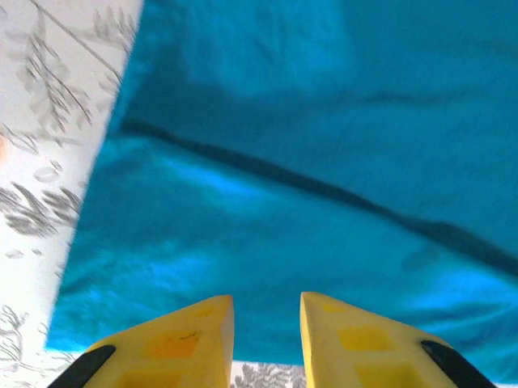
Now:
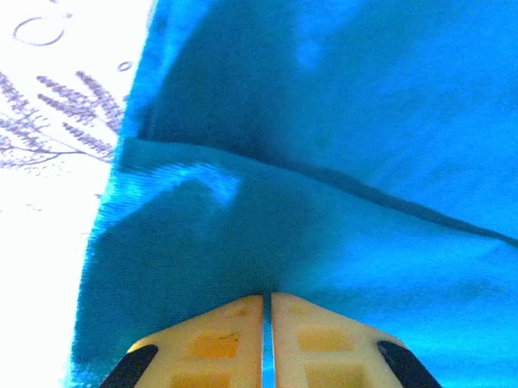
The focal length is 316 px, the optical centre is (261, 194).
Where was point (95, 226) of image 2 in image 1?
[67, 259]
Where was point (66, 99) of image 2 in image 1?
[56, 200]
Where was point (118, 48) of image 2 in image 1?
[80, 177]
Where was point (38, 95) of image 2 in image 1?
[44, 200]
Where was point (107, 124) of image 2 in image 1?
[74, 209]
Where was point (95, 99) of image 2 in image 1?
[69, 199]
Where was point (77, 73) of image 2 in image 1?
[61, 189]
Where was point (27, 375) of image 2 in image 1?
[22, 357]
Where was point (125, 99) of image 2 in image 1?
[83, 198]
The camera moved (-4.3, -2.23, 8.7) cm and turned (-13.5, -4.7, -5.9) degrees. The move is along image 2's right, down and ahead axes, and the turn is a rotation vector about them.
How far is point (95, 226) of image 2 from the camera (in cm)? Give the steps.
Match in image 1: (67, 259)
Lens distortion: small
Without the rotation = (67, 259) rotated by (13.5, 4.7, 5.9) degrees = (102, 165)
Parallax in y = 165 - 226 = -61 px
Pixels from centre = 165 - 194 = -29 px
Depth = (focal length * move down - pixels from centre * move ahead) / parallax = (316 * (-2.23) - (-29) * 8.7) / (-61) = (-704.68 - (-252.3)) / (-61) = -452.38 / (-61) = 7.4 cm
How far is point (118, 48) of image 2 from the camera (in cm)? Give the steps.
Match in image 1: (80, 177)
Lens distortion: small
Without the rotation = (80, 177) rotated by (13.5, 4.7, 5.9) degrees = (112, 85)
Parallax in y = 85 - 48 = 37 px
Pixels from centre = 85 - 194 = -109 px
Depth = (focal length * move down - pixels from centre * move ahead) / parallax = (316 * (-2.23) - (-109) * 8.7) / 37 = (-704.68 - (-948.3)) / 37 = 243.62 / 37 = 6.6 cm
